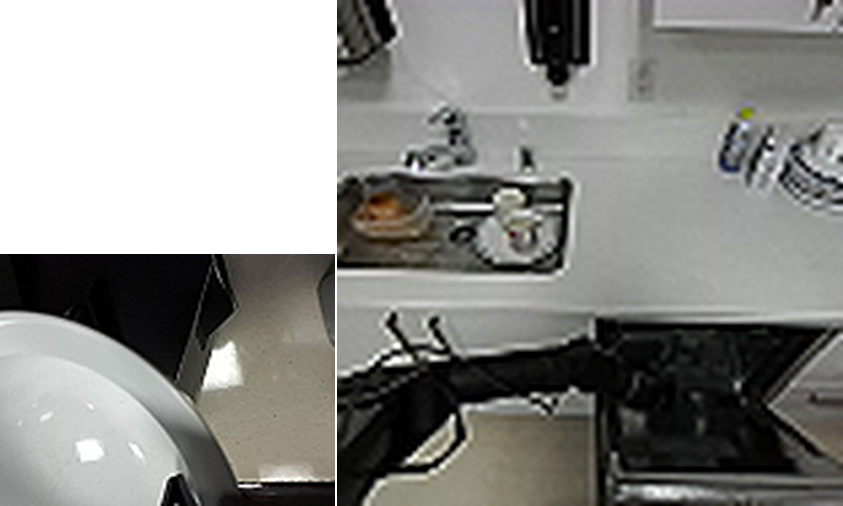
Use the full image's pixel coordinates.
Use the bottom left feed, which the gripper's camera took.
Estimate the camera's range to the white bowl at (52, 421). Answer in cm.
14.9 cm
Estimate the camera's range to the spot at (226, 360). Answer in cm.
71.7 cm
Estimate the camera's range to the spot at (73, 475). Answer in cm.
15.2 cm
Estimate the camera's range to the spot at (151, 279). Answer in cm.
42.2 cm
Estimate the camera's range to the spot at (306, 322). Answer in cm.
64.0 cm
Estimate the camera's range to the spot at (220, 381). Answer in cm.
73.5 cm
